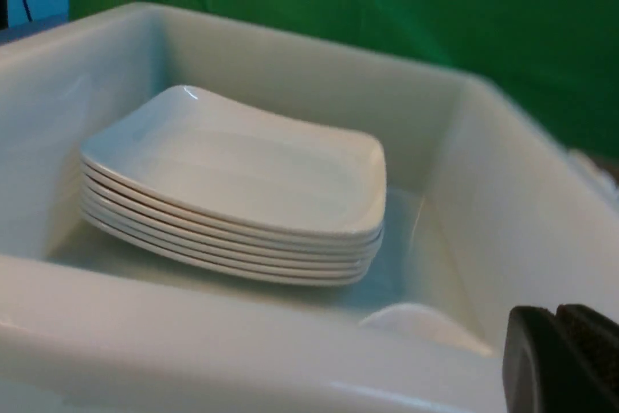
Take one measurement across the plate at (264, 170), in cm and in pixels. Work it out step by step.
Real size ≈ 23.4 cm
Opposite edges: (110, 126), (385, 201)
Apparent size = √((385 - 110)² + (201 - 126)²) = 285 px
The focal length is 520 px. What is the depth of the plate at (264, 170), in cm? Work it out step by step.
Depth = focal length · real size / apparent size = 520 · 23.4 / 285 = 42.7 cm
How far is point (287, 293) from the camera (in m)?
0.40
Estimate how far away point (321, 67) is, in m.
0.59
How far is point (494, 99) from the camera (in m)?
0.55
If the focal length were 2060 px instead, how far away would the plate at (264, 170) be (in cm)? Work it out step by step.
Depth = focal length · real size / apparent size = 2060 · 23.4 / 285 = 169.1 cm
